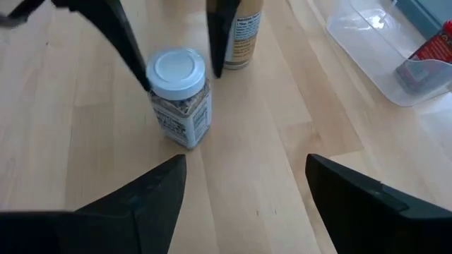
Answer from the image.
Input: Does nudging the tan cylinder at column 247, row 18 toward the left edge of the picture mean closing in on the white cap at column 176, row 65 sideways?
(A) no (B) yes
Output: B
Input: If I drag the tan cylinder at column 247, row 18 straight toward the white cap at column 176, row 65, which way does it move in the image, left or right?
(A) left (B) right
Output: A
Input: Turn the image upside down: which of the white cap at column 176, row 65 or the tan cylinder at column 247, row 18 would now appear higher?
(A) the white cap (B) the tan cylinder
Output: A
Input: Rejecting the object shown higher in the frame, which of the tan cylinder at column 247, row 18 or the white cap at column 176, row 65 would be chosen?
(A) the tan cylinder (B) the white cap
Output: B
